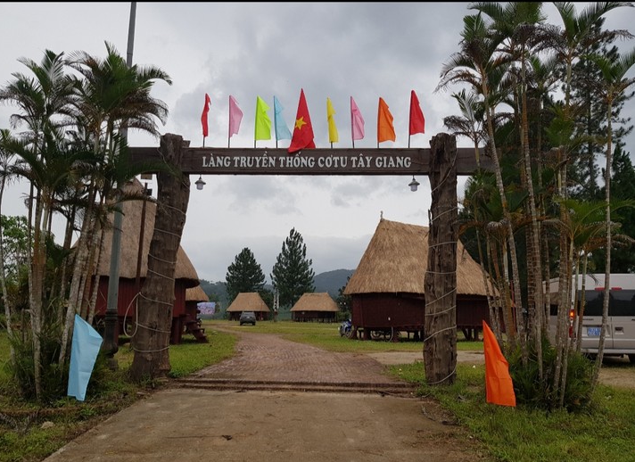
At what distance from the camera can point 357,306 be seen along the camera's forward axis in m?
23.3

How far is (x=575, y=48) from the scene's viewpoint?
6884 millimetres

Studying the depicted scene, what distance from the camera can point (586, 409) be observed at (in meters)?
6.62

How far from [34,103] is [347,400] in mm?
6660

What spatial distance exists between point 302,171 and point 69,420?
547 centimetres

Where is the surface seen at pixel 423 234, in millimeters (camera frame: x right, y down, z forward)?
(5670, 168, 26188)

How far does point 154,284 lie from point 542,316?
21.0 feet

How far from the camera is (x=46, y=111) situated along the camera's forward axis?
24.8 feet

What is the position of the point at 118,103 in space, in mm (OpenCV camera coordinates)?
(-3077, -1975, 7505)

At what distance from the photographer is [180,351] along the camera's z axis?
14.5 metres

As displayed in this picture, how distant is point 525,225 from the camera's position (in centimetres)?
711

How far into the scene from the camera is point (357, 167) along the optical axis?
9.18m

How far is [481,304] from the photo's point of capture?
23256mm

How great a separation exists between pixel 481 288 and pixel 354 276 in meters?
5.96

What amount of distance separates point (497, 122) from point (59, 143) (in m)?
6.80

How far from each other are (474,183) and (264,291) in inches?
2601

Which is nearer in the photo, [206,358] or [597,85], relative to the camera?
[597,85]

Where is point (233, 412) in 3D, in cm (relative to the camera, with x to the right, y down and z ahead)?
(-116, 249, 669)

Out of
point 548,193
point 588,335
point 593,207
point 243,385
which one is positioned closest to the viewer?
point 593,207

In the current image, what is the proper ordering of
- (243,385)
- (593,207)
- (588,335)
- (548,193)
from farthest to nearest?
(588,335) > (243,385) > (548,193) > (593,207)

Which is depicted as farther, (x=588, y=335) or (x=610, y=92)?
(x=588, y=335)

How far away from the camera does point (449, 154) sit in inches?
353
